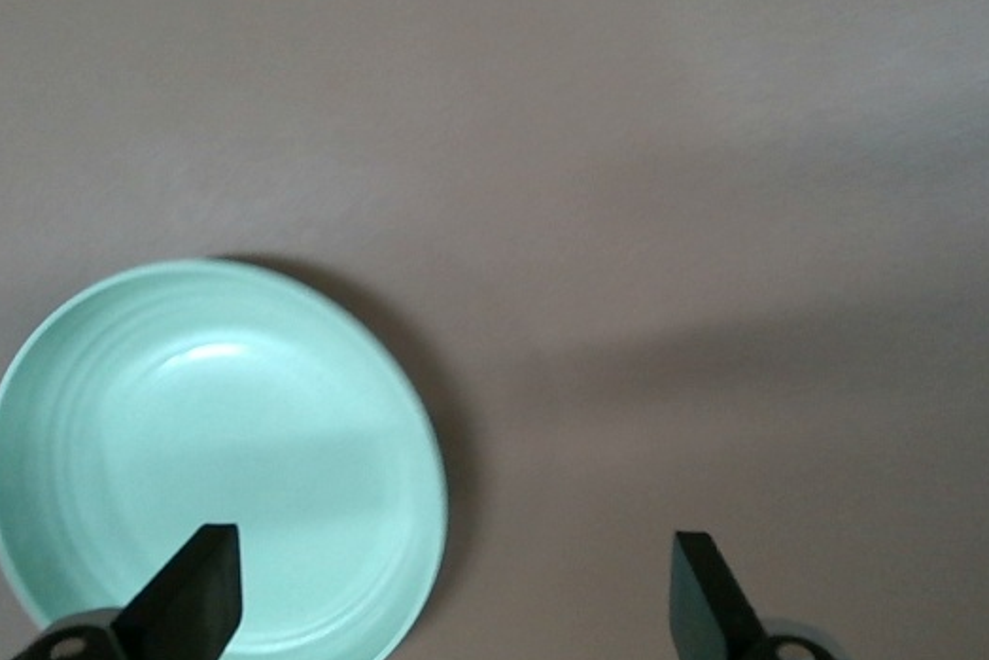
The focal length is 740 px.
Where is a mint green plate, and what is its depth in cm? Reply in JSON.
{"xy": [191, 394], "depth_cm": 32.0}
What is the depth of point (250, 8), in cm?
30.4
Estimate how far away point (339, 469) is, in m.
0.318
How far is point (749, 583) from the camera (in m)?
0.320
